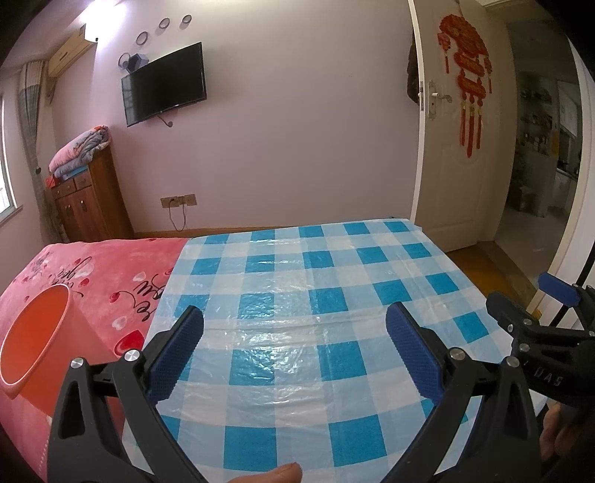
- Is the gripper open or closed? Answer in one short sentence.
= The gripper is open.
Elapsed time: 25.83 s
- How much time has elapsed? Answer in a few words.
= 25.83 seconds
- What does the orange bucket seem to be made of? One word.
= Plastic
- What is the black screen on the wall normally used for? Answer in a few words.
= Watching shows and videos.
- Report the depth value at the TV at column 163, row 84. (Unit: centimetres) Leave out the unit.
= 107.1
- Camera-to-point column 254, row 367 range in centimetres? Leave out the unit.
= 25.7
